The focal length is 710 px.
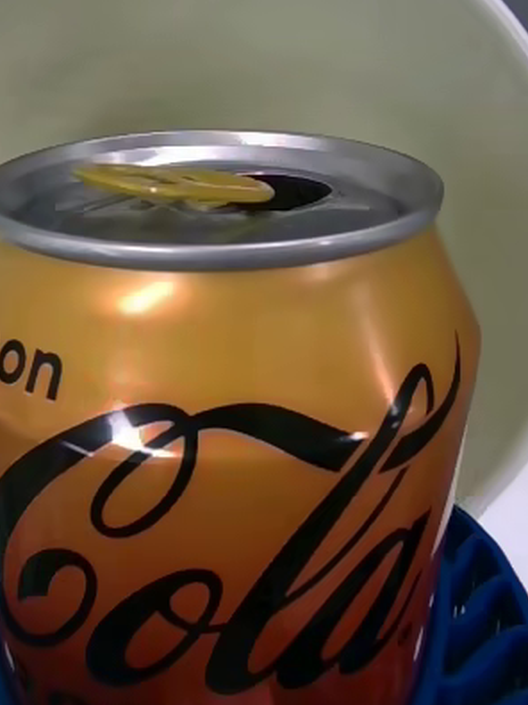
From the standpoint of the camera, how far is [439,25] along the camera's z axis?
20.8cm

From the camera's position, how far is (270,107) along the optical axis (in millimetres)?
310

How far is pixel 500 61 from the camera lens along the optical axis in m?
0.201

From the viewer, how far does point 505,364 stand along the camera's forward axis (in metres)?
0.226

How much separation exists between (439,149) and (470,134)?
19 millimetres

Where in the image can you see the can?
(211, 482)

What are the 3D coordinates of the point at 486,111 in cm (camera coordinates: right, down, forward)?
(7.1, -7.7, 22.1)

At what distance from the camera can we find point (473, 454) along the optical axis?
214mm

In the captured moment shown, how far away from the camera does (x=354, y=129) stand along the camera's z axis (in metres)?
0.292

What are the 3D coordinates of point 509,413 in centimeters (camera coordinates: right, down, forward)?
(7.2, 1.7, 21.4)

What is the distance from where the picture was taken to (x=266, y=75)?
0.288m

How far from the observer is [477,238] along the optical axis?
24.7 centimetres
